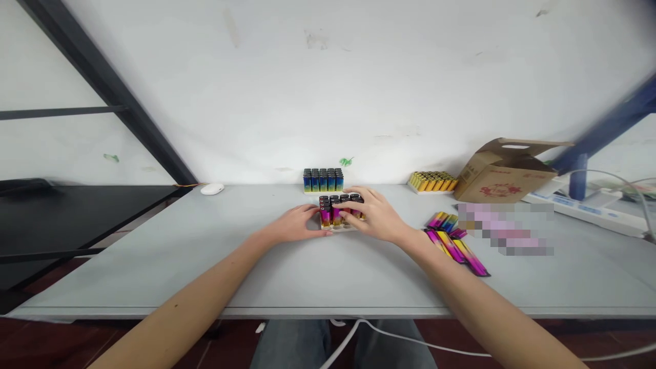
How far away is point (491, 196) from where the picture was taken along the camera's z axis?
436 millimetres

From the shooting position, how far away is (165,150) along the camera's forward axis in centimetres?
44.4

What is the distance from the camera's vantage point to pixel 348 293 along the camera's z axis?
25.2 cm

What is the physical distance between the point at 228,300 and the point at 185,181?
507mm

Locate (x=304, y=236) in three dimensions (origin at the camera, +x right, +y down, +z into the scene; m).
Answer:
(-0.052, 0.131, 0.317)

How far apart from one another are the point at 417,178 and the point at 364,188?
0.279m

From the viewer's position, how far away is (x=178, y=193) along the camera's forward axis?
1.625ft

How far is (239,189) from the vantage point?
1.705ft

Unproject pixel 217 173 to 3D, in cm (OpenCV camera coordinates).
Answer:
(-37.3, -4.9, 53.6)

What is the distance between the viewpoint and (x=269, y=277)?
10.53 inches

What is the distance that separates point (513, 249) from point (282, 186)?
0.605m

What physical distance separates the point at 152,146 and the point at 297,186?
39.7cm

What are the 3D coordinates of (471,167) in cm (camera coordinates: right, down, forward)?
(37.9, -6.5, 44.2)

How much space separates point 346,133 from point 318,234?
35.2 cm

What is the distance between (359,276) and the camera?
26.9 cm

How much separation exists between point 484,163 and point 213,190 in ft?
2.421

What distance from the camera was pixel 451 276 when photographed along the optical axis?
21.5 centimetres

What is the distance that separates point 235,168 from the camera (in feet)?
1.729
